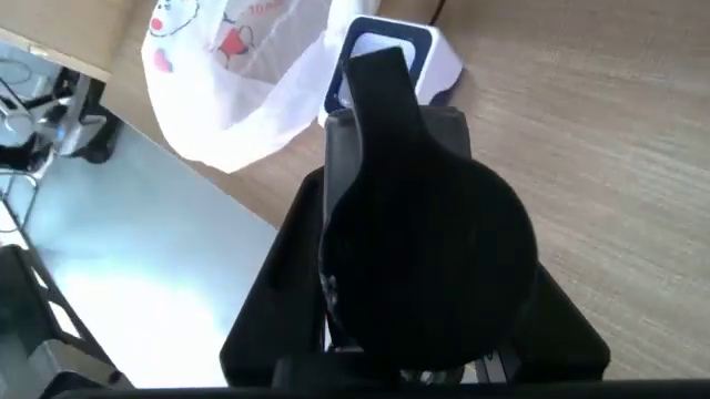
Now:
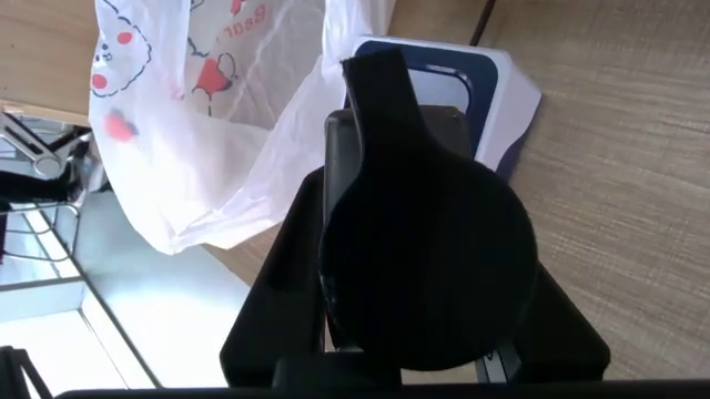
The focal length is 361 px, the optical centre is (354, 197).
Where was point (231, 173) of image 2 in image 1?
[239, 113]
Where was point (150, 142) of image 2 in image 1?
[181, 79]
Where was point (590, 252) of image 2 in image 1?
[473, 153]
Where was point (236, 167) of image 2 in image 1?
[244, 110]
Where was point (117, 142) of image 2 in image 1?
[160, 72]
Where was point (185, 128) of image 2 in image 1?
[208, 75]
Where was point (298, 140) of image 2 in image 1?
[301, 82]
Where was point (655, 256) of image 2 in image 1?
[505, 153]
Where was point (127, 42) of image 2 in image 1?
out of view
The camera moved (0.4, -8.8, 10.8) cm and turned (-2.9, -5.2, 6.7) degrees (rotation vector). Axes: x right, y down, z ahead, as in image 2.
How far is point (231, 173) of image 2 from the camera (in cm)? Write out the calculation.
Match in image 1: (239, 113)
Lens distortion: small
With the camera's turn undone = (239, 113) rotated by (2.9, 5.2, -6.7) degrees = (263, 108)
Parallax in y = 108 - 173 = -65 px
Pixels from centre = 108 - 197 = -89 px
Depth = (focal length · move down - pixels from centre · move ahead) / parallax = (361 · (-8.8) - (-89) · 10.8) / (-65) = (-3176.8 - (-961.2)) / (-65) = -2215.6 / (-65) = 34.1 cm
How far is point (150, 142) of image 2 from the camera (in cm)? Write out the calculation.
Match in image 1: (181, 79)
Lens distortion: small
With the camera's turn undone = (181, 79) rotated by (2.9, 5.2, -6.7) degrees = (204, 82)
Parallax in y = 82 - 142 = -60 px
Pixels from centre = 82 - 197 = -115 px
Depth = (focal length · move down - pixels from centre · move ahead) / parallax = (361 · (-8.8) - (-115) · 10.8) / (-60) = (-3176.8 - (-1242)) / (-60) = -1934.8 / (-60) = 32.2 cm
